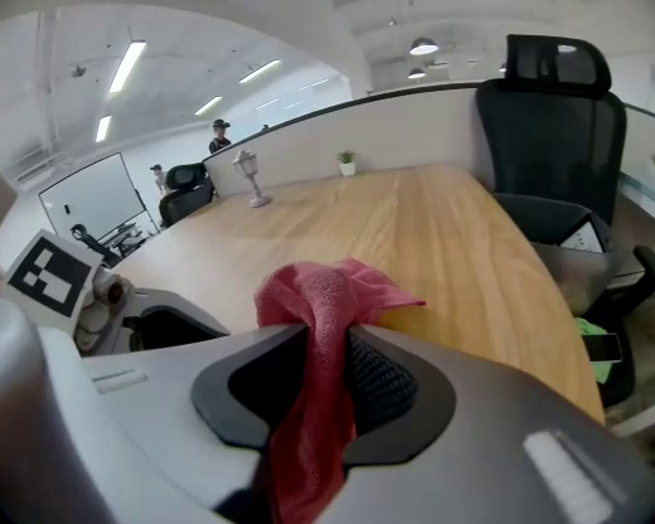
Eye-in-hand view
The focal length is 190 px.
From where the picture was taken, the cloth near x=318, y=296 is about 4.2 in away.
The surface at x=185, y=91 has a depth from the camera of 123.4 in.
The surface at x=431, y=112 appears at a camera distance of 17.1 in.
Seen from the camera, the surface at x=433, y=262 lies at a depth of 8.6 in.
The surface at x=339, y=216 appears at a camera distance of 15.4 in.
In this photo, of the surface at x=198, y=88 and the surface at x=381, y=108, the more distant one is the surface at x=198, y=88.
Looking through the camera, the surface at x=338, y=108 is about 20.7 in away.
